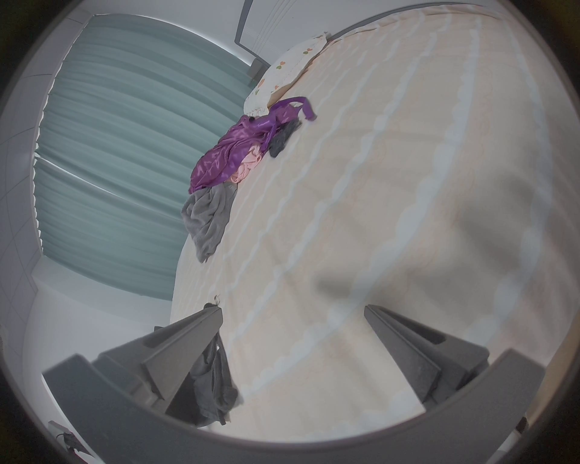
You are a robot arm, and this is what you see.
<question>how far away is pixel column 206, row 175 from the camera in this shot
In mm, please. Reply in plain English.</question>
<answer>Around 391 mm.</answer>
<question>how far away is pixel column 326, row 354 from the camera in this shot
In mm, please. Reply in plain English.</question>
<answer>Around 99 mm.</answer>
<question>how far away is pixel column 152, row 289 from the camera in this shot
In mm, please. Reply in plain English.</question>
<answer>Around 1853 mm.</answer>
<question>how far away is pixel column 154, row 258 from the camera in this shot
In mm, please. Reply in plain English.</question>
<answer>Around 1631 mm.</answer>
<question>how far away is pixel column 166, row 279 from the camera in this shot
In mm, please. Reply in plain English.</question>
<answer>Around 1882 mm.</answer>
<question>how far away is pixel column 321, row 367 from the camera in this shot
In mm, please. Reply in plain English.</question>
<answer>Around 97 mm.</answer>
